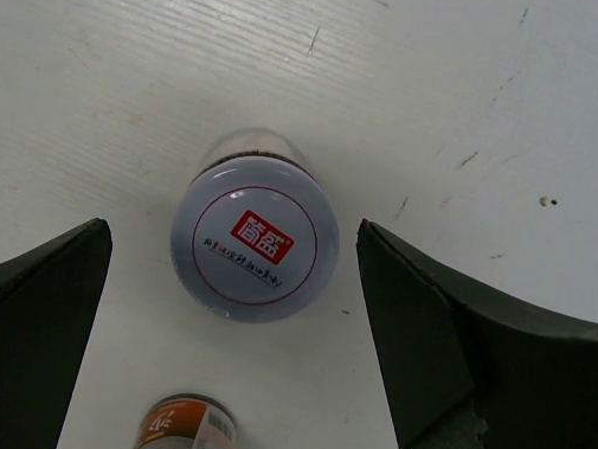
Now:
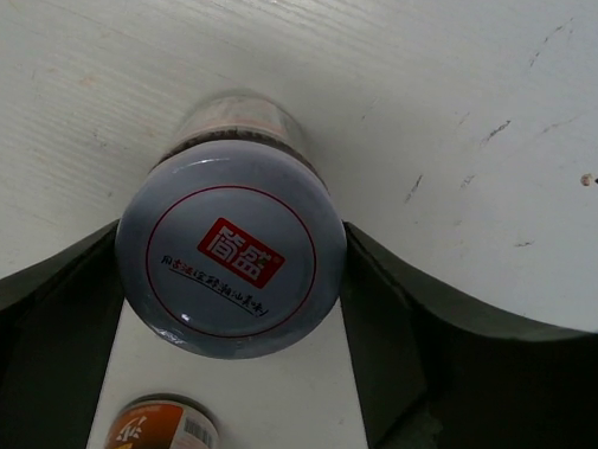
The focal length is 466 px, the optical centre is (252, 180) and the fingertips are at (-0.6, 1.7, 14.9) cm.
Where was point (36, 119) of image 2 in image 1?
[93, 151]
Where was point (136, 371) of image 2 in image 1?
[165, 372]
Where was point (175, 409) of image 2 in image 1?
[200, 405]
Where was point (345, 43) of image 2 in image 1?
[342, 91]
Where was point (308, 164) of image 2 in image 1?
[311, 176]
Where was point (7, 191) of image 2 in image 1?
[65, 210]
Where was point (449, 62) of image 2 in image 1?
[425, 105]
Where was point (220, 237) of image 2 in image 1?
[247, 224]
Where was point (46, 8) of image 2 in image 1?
[108, 64]
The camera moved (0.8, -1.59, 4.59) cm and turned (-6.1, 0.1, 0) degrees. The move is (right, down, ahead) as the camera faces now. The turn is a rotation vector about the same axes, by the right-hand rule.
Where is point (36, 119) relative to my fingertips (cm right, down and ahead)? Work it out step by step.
Same point in image 1: (93, 151)
Lens distortion: small
Without the rotation = (93, 151) rotated by (6.1, -0.1, 0) degrees = (90, 101)
Parallax in x = 90 - 36 = 54 px
Pixels from centre = 90 - 252 = -162 px
Depth = (focal length * move right - pixels from centre * move ahead) / parallax = (466 * 0.8 - (-162) * 4.59) / 54 = (372.8 - (-743.58)) / 54 = 1116.38 / 54 = 20.7 cm
Right of the camera = (x - centre x) * depth / focal length = (36 - 252) * 20.7 / 466 = -9.6 cm
Down from the camera = (y - centre y) * depth / focal length = (119 - 180) * 20.7 / 466 = -2.7 cm
Offset = (right, down, depth) - fingertips = (-9.6, -2.7, 20.7) - (-0.6, 1.7, 14.9) = (-9.0, -4.4, 5.8) cm
Would the fingertips close on that exact spot? no
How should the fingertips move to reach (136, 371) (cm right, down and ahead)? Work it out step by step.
Same point in image 1: (165, 372)
Lens distortion: small
Without the rotation = (165, 372) rotated by (6.1, -0.1, 0) degrees = (167, 316)
Parallax in y = 316 - 371 = -55 px
Pixels from centre = 316 - 180 = 136 px
Depth = (focal length * move down - pixels from centre * move ahead) / parallax = (466 * (-1.59) - 136 * 4.59) / (-55) = (-740.94 - 624.24) / (-55) = -1365.18 / (-55) = 24.8 cm
Right of the camera = (x - centre x) * depth / focal length = (136 - 252) * 24.8 / 466 = -6.2 cm
Down from the camera = (y - centre y) * depth / focal length = (371 - 180) * 24.8 / 466 = 10.2 cm
Offset = (right, down, depth) - fingertips = (-6.2, 10.2, 24.8) - (-0.6, 1.7, 14.9) = (-5.6, 8.5, 9.9) cm
Would the fingertips close on that exact spot? no
